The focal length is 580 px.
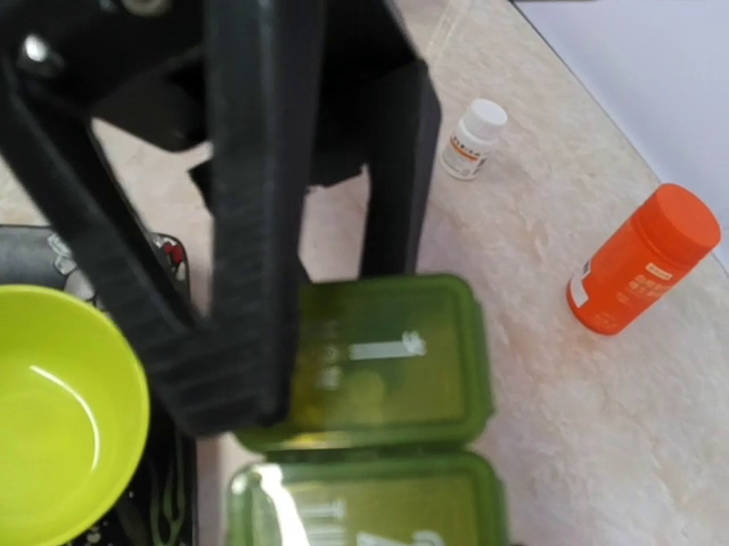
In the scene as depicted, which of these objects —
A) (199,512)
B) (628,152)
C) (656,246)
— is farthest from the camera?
(628,152)

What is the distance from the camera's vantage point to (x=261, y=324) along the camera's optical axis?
72 mm

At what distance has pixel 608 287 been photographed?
365mm

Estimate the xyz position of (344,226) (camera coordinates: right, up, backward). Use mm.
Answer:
(-9, 31, -382)

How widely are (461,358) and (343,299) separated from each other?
22 mm

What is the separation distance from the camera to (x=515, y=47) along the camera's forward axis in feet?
2.033

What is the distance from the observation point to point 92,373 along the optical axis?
0.241 m

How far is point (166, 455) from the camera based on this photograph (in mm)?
242

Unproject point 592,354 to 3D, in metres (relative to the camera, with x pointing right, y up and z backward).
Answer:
(0.161, -0.056, -0.382)

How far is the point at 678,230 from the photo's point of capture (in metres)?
0.315

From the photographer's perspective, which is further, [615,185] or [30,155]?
[615,185]

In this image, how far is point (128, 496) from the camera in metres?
0.232

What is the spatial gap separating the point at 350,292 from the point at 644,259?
301 millimetres

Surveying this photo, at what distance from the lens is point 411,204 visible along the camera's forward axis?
12.8 cm

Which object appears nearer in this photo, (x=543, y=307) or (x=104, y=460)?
(x=104, y=460)

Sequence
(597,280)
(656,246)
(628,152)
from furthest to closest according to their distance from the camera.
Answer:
(628,152) > (597,280) > (656,246)

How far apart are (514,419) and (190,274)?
20.7 centimetres

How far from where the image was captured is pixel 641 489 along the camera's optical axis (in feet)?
1.080

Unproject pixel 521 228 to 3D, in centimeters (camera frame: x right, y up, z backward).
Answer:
(12.4, 3.5, -43.5)

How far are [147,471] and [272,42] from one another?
0.221 m

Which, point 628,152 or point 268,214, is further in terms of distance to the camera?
point 628,152

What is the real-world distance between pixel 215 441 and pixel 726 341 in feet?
1.349

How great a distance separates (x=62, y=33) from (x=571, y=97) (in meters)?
0.601
